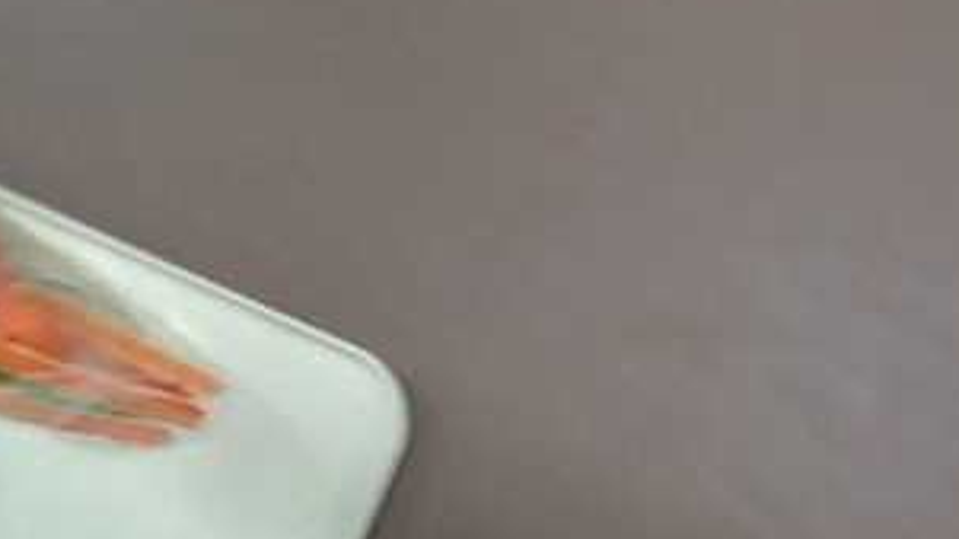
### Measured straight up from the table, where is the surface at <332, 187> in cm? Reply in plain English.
Its height is 0.0 centimetres.

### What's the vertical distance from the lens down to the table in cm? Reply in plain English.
The camera is at 52.5 centimetres.

